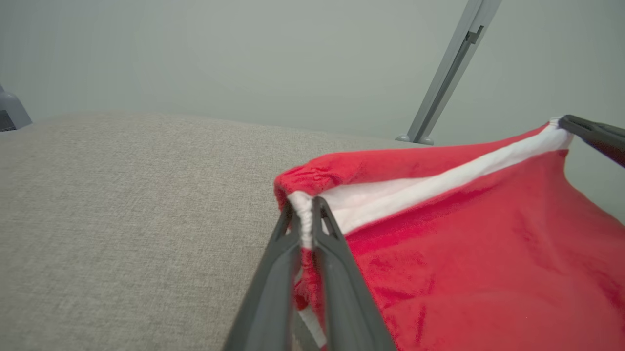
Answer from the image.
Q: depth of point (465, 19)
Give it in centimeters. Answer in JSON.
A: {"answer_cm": 46.1}
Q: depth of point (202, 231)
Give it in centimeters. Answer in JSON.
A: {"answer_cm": 16.5}
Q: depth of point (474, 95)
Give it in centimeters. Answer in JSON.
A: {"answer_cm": 57.0}
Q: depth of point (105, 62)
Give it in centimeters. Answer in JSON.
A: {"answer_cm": 48.1}
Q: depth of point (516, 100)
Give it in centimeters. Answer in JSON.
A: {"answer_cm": 57.6}
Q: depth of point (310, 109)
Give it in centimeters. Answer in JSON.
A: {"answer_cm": 57.1}
